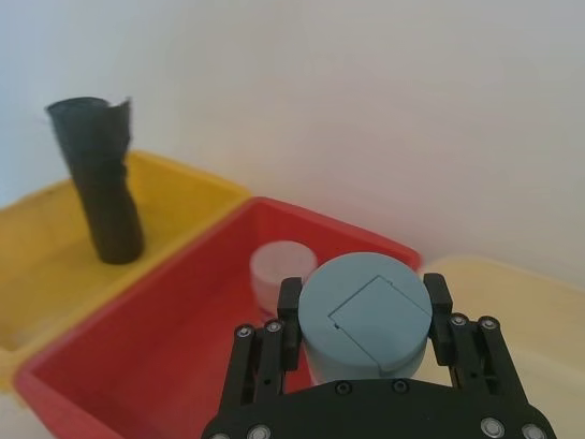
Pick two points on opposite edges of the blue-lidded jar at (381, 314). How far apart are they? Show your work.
Actual size ≈ 4.6 cm
Endpoints: (299, 320), (432, 311)
Size in pixels = √((432 − 299)² + (320 − 311)²) = 133 px
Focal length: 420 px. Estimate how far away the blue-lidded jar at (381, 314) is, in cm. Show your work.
Depth = focal length × actual size / size in pixels = 420 × 4.6 / 133 = 14.5 cm
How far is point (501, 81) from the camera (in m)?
0.298
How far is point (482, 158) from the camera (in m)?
0.337
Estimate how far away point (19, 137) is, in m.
0.624
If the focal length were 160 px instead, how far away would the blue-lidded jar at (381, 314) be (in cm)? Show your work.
Depth = focal length × actual size / size in pixels = 160 × 4.6 / 133 = 5.5 cm
